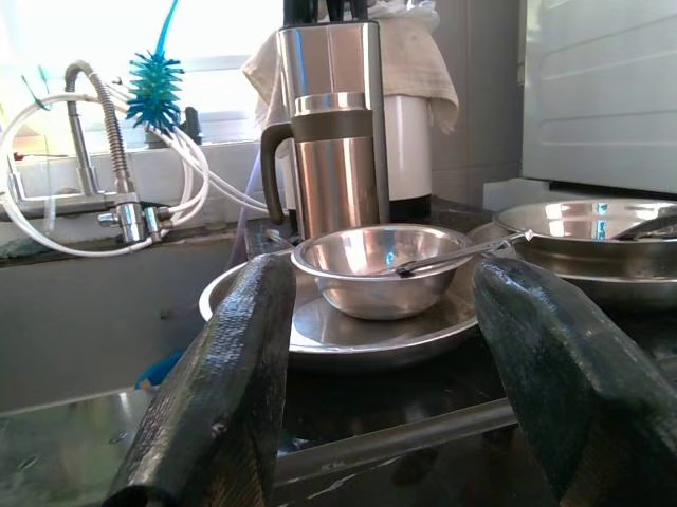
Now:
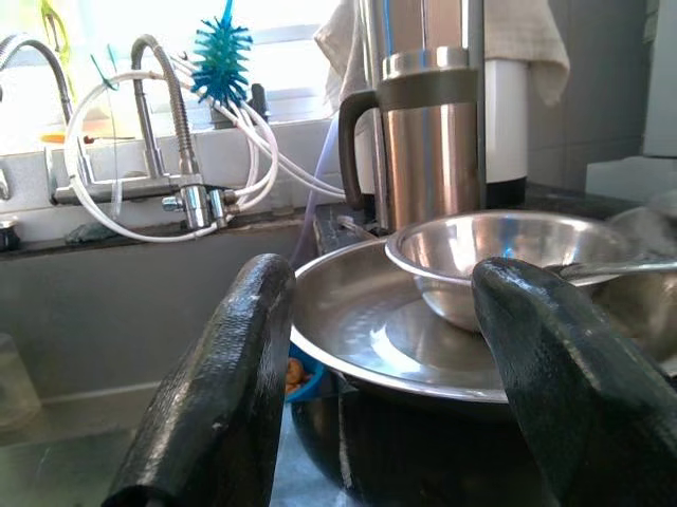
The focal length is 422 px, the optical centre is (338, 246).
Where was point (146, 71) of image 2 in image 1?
[80, 93]
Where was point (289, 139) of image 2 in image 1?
[222, 159]
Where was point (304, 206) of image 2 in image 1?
[235, 221]
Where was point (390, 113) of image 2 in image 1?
[302, 144]
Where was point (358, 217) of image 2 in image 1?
[283, 230]
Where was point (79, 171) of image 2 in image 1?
[10, 188]
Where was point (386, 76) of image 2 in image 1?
[298, 113]
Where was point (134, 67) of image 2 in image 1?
[68, 89]
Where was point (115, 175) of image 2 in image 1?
[48, 192]
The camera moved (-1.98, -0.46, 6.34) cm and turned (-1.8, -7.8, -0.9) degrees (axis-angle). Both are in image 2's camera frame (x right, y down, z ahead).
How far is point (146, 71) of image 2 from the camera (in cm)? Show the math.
In image 1: (80, 93)
Lens distortion: small
With the camera's turn undone = (80, 93) rotated by (1.8, 7.8, 0.9) degrees = (153, 86)
Parallax in y = 86 - 71 = 15 px
Pixels from centre = 86 - 246 = -160 px
Depth = (focal length * move down - pixels from centre * move ahead) / parallax = (422 * (-0.46) - (-160) * 6.34) / 15 = (-194.12 - (-1014.4)) / 15 = 820.28 / 15 = 54.7 cm
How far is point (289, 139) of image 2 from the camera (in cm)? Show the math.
In image 1: (222, 159)
Lens distortion: small
With the camera's turn undone = (222, 159) rotated by (1.8, 7.8, 0.9) degrees = (283, 146)
Parallax in y = 146 - 139 = 7 px, too small to triangulate
Depth: about 61.4 cm
